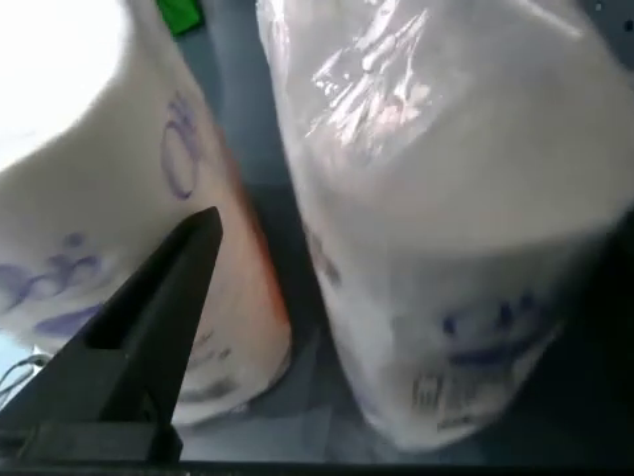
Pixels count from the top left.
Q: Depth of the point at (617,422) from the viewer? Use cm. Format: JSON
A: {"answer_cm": 18.0}
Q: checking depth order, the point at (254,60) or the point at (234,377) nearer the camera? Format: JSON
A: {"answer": "point at (234,377)"}
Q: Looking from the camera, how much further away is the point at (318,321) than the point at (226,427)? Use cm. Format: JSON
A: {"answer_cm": 3.1}
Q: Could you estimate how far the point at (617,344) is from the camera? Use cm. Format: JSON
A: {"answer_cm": 19.9}
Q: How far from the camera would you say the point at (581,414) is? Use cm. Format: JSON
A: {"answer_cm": 18.4}
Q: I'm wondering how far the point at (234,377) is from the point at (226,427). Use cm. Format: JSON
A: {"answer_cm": 3.3}
